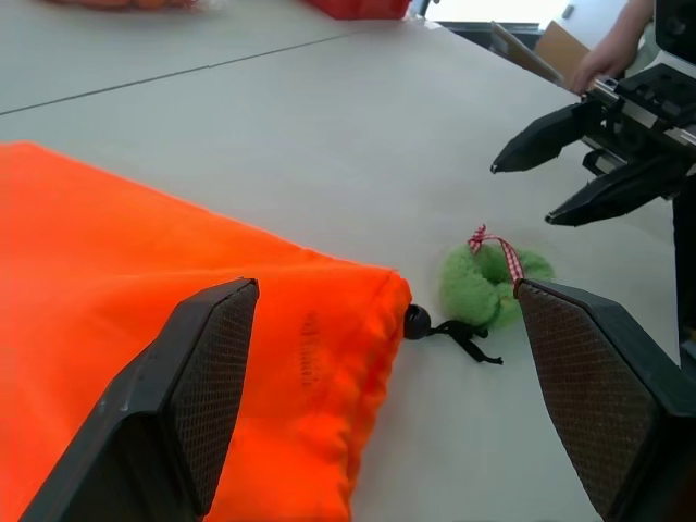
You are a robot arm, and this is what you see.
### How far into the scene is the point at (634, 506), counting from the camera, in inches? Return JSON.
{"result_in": 2.5}

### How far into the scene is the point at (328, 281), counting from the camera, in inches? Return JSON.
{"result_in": 6.5}

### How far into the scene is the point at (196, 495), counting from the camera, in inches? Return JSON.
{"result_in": 2.6}

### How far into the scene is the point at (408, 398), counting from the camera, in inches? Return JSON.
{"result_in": 7.1}

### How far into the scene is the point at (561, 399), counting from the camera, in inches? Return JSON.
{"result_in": 3.2}

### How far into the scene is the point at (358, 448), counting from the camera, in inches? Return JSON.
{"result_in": 5.7}

